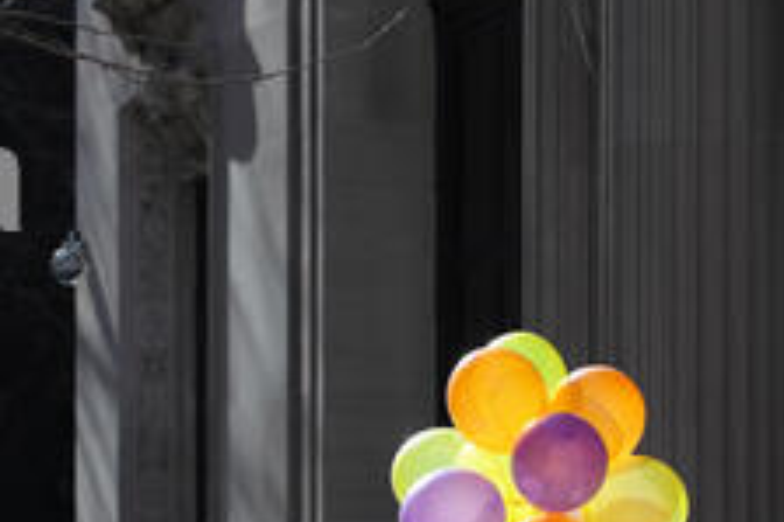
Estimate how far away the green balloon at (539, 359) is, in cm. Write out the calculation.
Opposite edges: (501, 334), (561, 384)
Real size ≈ 25.5 cm
Apparent size = sqrt((561 - 501)^2 + (384 - 334)^2) = 78 px
Focal length ≈ 3180 px
Distance = focal length * real size / apparent size = 3180 * 25.5 / 78 = 1039.6 cm
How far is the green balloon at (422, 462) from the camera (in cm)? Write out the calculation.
Opposite edges: (391, 489), (461, 435)
Real size ≈ 29.0 cm
Apparent size = sqrt((461 - 391)^2 + (489 - 435)^2) = 88 px
Distance = focal length * real size / apparent size = 3180 * 29.0 / 88 = 1048.0 cm
